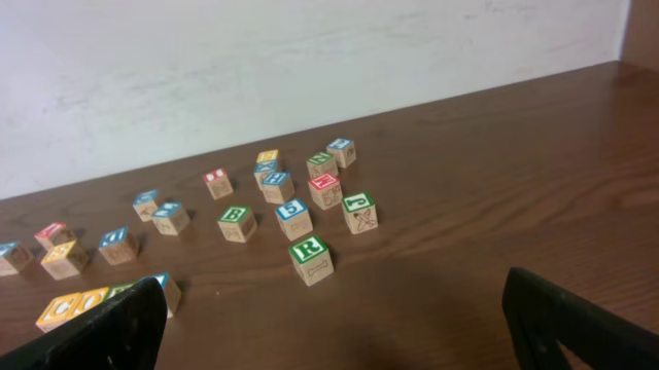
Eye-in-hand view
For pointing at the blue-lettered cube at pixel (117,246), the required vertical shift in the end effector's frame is down.
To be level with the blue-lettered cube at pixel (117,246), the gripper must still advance 24.9 cm.
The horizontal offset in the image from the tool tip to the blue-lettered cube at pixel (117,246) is 24.6 cm to the left.
